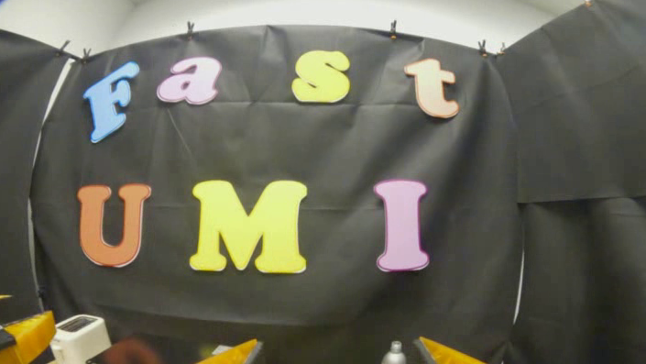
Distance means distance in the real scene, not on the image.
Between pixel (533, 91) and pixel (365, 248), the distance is 36.6 inches.
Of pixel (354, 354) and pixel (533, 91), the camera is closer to pixel (354, 354).
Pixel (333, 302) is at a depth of 30.5 inches.
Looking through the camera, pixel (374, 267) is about 31.8 inches away.
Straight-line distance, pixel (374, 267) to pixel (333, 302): 6.6 inches.
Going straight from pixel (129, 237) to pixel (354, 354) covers 32.1 inches.
